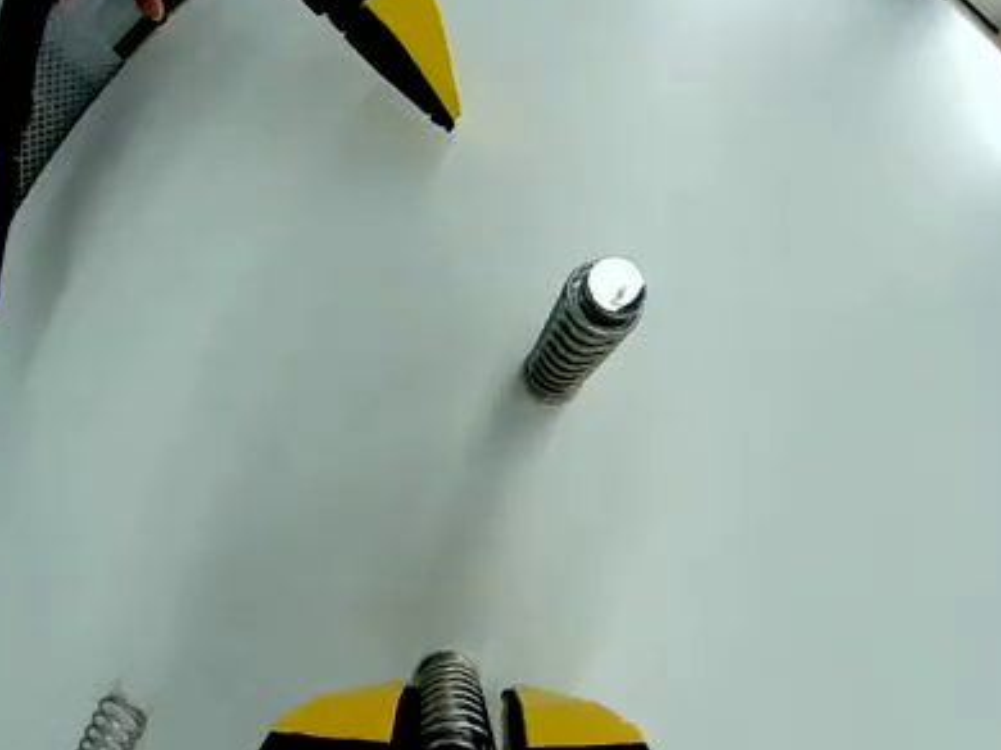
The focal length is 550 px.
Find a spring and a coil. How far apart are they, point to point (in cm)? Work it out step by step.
Spring: pixel (594, 314), depth ≈ 9.6 cm
Coil: pixel (447, 730), depth ≈ 9.1 cm
Offset in the image plane ≈ 8.2 cm
Depth offset = 9.6 - 9.1 = 0.5 cm
Straight-line distance = sqrt(offset in the image plane^2 + depth offset^2) = sqrt(8.2^2 + 0.5^2) = 8.2 cm
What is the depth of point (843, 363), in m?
0.16
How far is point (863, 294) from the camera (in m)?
0.17
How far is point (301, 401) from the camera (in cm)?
15.1
